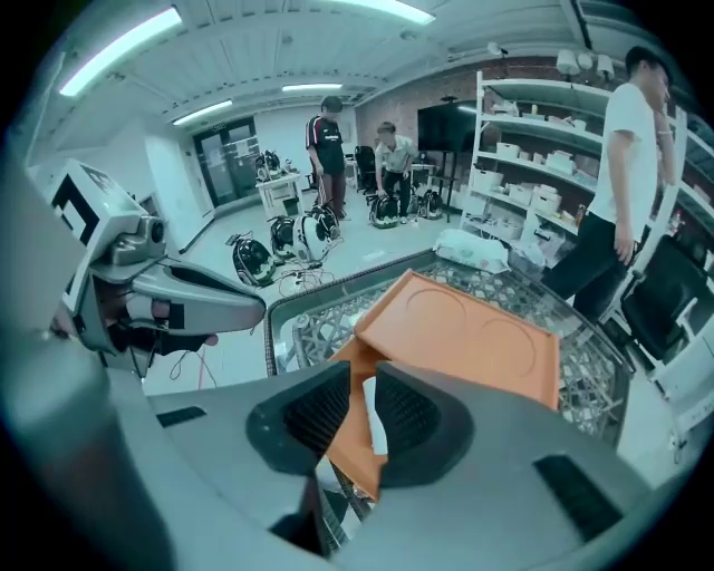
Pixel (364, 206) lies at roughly 116.8 inches from the camera.
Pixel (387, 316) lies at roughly 8.5 inches from the camera.
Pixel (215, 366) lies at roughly 34.7 inches from the camera.
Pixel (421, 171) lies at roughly 106.2 inches from the camera.
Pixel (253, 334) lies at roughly 44.2 inches from the camera.
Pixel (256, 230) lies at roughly 104.9 inches from the camera.
